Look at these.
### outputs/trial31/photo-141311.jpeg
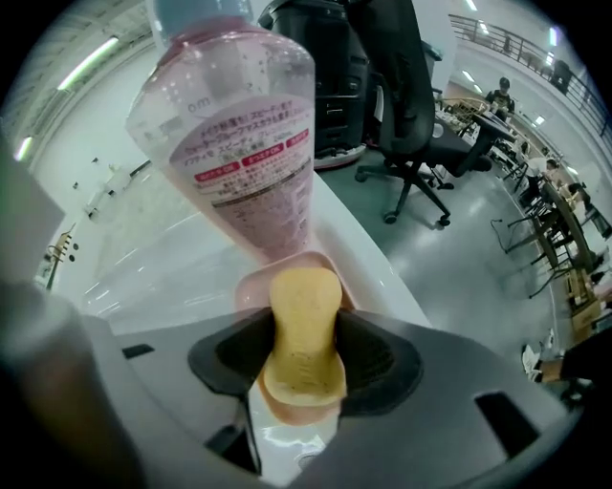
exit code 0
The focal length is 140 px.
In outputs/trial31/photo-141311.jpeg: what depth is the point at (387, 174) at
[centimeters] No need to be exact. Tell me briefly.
Roughly 80 centimetres from the viewpoint.
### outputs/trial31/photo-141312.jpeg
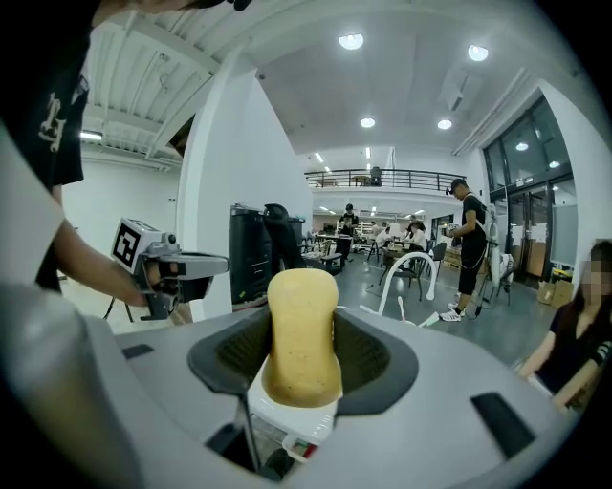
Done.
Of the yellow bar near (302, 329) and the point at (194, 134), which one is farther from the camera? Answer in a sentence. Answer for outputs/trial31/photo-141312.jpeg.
The point at (194, 134) is the farther one.
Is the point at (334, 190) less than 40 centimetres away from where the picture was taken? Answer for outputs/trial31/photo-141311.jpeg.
No.
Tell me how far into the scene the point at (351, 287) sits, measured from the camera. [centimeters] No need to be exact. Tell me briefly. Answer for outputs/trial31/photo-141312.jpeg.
Roughly 219 centimetres.
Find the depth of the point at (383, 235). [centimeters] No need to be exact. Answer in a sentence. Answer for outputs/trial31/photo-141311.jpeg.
It's roughly 72 centimetres from the lens.
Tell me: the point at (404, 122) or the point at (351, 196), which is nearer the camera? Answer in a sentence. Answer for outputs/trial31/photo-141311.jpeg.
That would be the point at (404, 122).
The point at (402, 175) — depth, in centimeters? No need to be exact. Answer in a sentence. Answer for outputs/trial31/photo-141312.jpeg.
The camera is 490 centimetres from the point at (402, 175).
